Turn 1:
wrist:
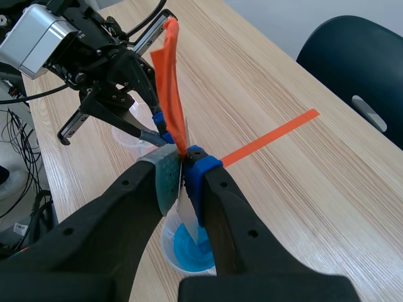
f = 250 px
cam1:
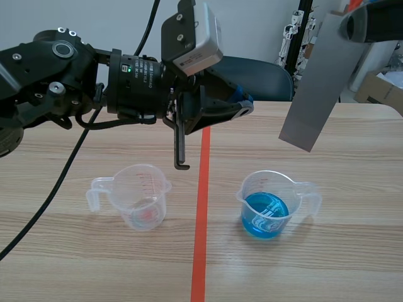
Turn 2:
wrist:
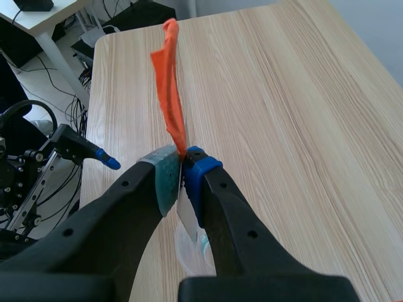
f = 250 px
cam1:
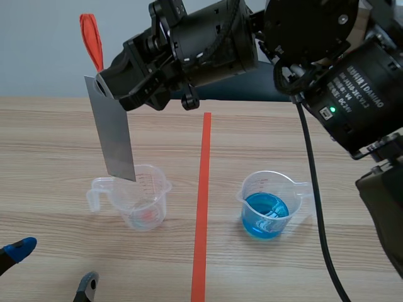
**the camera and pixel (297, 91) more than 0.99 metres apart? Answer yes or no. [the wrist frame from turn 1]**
No.

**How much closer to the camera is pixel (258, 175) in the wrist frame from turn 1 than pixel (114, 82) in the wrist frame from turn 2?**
0.088 metres.

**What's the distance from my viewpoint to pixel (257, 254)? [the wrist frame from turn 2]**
0.060 metres.

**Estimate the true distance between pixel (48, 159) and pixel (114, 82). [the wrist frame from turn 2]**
0.264 metres.

